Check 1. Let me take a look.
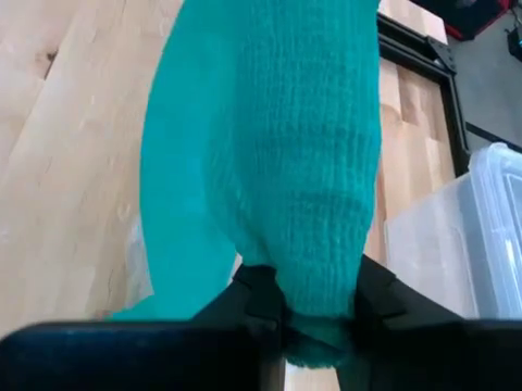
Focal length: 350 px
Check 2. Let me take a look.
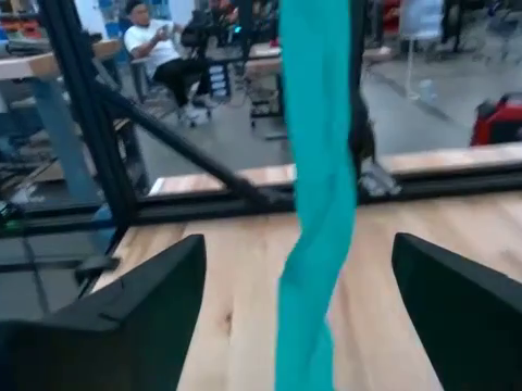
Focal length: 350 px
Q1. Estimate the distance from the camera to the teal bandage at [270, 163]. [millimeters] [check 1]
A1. 79

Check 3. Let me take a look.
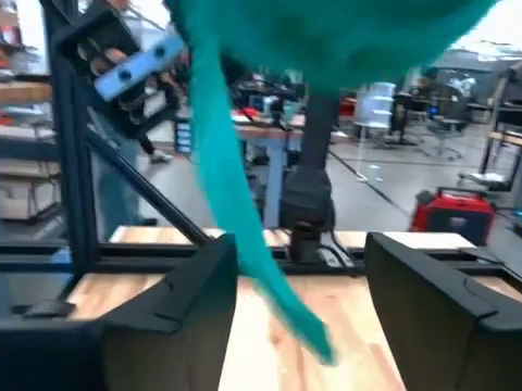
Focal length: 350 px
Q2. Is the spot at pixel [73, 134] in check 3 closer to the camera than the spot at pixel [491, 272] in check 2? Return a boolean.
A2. false

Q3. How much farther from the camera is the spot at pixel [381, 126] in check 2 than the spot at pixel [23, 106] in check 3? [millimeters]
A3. 1922

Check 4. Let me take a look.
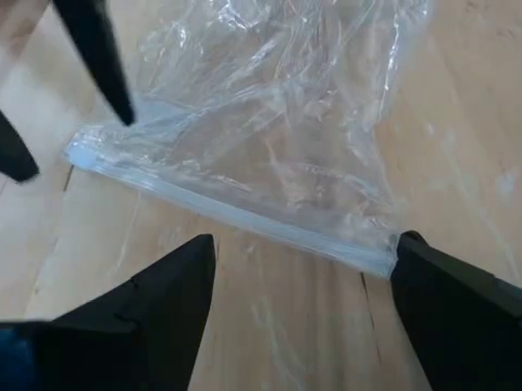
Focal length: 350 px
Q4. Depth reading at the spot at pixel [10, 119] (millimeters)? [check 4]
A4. 199

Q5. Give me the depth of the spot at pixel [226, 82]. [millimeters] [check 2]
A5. 2075

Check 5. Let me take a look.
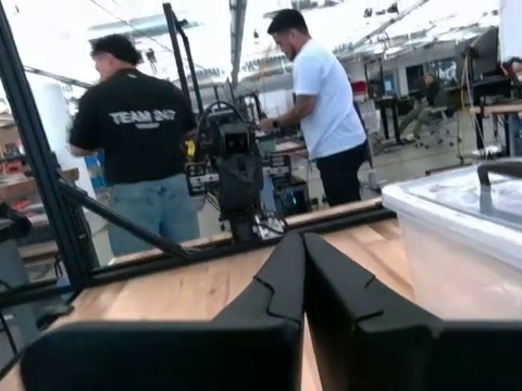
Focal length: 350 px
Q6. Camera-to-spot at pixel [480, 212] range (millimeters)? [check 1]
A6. 297

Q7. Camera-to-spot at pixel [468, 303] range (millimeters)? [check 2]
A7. 72

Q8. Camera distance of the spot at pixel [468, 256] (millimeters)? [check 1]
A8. 312

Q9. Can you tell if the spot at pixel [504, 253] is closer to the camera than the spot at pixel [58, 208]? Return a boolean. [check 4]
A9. true

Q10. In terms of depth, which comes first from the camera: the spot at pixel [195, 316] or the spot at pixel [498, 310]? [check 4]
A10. spot at pixel [498, 310]

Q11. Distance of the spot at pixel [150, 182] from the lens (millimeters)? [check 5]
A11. 1508

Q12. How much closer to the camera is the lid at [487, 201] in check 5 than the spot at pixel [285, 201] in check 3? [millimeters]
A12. 250

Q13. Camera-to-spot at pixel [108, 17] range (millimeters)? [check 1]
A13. 380

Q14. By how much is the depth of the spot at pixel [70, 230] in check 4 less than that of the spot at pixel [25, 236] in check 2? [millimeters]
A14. 451

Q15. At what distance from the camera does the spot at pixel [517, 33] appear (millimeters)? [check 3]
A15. 3740

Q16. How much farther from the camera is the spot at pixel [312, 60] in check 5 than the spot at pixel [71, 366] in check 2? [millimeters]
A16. 1899

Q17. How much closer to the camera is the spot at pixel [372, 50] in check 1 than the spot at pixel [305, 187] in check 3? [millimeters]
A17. 480

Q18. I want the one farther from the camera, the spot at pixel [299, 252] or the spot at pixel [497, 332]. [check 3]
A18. spot at pixel [299, 252]

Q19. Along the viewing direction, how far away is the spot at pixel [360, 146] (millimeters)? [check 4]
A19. 119

